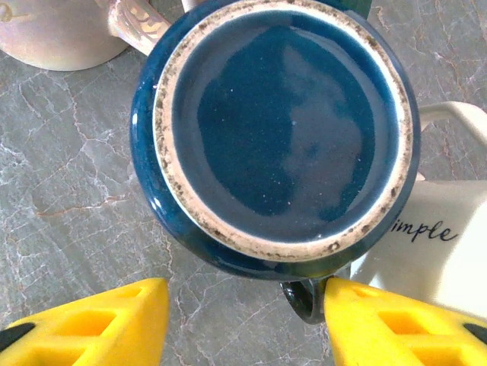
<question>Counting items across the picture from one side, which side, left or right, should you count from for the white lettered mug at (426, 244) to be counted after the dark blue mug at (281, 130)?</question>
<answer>left</answer>
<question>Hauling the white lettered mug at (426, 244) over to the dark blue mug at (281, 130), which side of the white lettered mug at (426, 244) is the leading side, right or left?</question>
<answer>left</answer>
